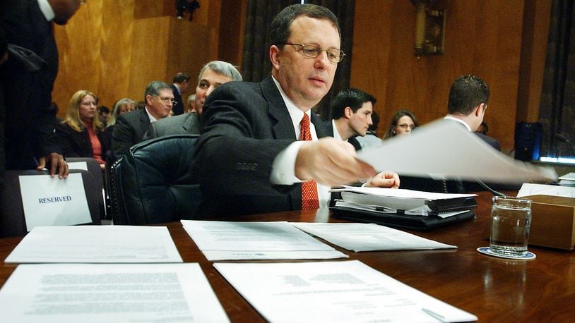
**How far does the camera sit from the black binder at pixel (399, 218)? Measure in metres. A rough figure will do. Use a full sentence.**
The black binder at pixel (399, 218) lies at roughly 2.0 meters from the camera.

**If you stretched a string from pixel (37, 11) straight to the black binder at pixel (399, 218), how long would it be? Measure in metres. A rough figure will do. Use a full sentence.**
A straight line from pixel (37, 11) to the black binder at pixel (399, 218) would be 1.6 meters long.

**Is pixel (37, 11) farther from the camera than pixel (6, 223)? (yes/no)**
yes

